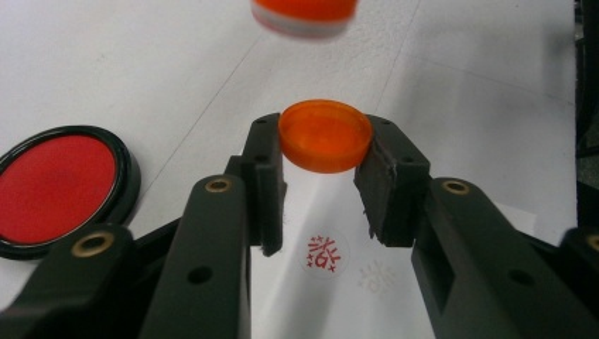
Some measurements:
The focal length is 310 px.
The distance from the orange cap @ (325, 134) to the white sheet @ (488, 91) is 15.8 centimeters.
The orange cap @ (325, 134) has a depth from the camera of 8.0 centimeters.
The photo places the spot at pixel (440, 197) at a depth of 6.3 centimeters.
